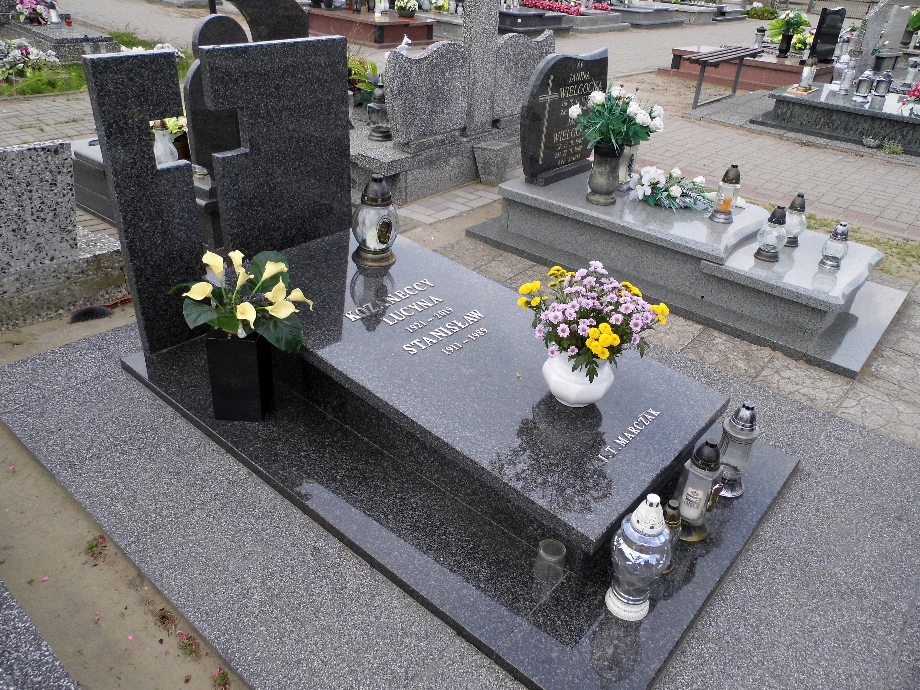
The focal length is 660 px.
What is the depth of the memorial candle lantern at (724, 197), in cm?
321.7
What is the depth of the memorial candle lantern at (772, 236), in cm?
296.8
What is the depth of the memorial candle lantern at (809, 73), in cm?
649.1
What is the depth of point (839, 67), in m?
7.000
